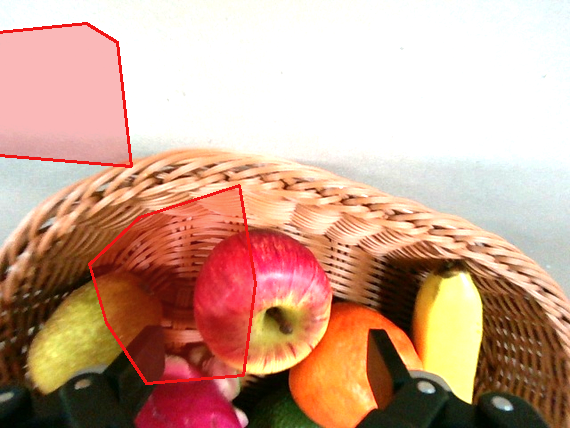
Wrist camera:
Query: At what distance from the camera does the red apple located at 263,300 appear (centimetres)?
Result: approximately 15.7 cm
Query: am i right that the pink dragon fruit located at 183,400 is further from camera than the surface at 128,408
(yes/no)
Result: yes
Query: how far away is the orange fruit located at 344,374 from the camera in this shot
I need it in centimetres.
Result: approximately 17.5 cm
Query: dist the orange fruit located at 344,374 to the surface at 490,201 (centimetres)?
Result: approximately 15.6 cm
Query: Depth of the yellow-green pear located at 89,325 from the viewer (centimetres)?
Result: approximately 16.1 cm
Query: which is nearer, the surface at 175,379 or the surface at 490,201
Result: the surface at 175,379
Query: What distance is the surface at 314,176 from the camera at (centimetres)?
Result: approximately 15.8 cm
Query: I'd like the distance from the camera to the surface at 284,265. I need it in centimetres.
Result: approximately 16.0 cm
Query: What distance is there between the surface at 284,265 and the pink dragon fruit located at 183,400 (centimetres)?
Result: approximately 8.5 cm
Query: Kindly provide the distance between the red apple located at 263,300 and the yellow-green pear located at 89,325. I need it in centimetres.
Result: approximately 8.3 cm
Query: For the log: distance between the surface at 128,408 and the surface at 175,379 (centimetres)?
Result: approximately 6.5 cm
